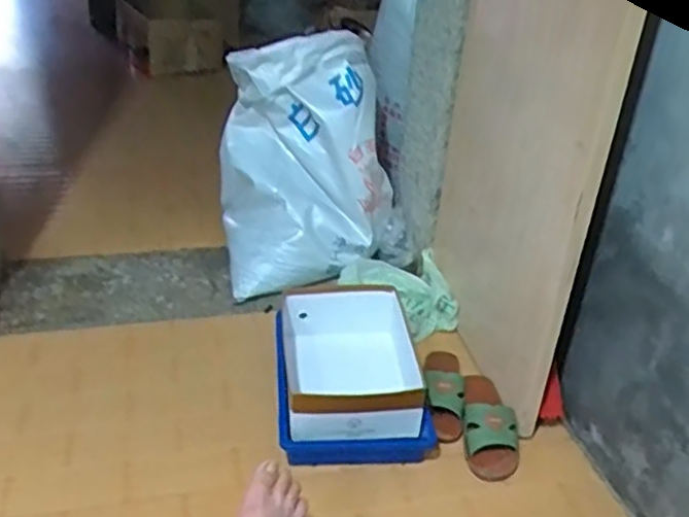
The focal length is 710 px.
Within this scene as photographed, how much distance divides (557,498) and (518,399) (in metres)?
0.163

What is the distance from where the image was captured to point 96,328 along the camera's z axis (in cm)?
136.0

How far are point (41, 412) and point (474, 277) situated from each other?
81.0 centimetres

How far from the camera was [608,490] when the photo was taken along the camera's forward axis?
1111mm

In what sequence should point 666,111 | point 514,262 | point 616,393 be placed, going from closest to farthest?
point 666,111 → point 616,393 → point 514,262

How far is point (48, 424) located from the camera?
1.108 meters

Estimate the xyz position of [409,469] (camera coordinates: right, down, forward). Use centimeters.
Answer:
(10.3, 33.4, 112.2)

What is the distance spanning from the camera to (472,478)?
1123 millimetres

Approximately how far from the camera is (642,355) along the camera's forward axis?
3.359 ft

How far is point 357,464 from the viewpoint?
1.107 metres

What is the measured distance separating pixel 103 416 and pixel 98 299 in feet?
1.204

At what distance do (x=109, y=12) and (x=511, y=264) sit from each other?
1.973 metres

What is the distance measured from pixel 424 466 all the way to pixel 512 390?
0.639 ft

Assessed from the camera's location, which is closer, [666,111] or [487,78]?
[666,111]

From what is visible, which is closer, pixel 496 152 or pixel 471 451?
pixel 471 451

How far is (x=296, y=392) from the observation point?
1109 mm

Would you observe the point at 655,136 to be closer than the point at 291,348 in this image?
Yes

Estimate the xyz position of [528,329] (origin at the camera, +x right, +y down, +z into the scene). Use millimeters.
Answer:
(294, 112, 1126)

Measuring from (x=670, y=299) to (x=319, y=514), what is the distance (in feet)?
1.943

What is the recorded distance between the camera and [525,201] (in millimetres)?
1153

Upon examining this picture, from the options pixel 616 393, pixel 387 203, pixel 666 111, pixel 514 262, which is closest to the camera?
pixel 666 111

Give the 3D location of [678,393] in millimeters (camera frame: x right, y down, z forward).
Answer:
(451, 183, 955)

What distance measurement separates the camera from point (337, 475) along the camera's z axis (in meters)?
1.092
